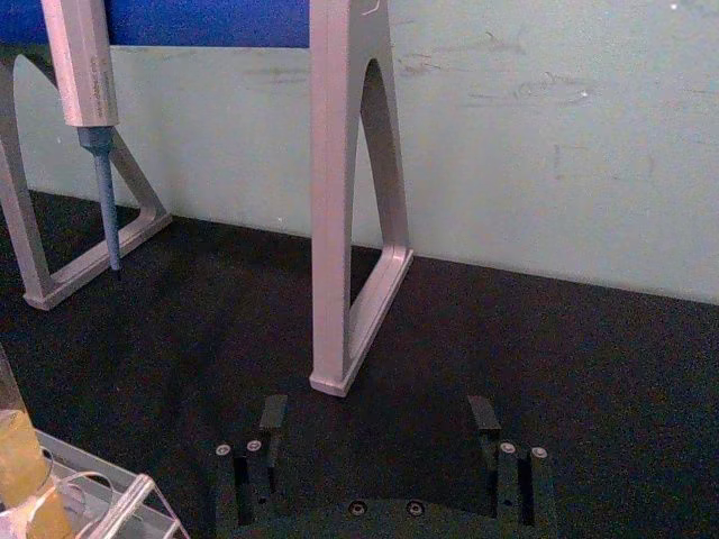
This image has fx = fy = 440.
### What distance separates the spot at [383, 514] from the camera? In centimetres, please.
around 10.1 cm

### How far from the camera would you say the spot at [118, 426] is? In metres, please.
around 0.283 m

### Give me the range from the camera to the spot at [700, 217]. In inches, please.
around 12.7 in

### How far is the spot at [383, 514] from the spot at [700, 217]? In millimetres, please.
around 344 mm

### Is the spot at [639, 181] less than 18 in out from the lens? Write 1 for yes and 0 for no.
1

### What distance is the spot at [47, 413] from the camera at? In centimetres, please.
around 29.4 cm

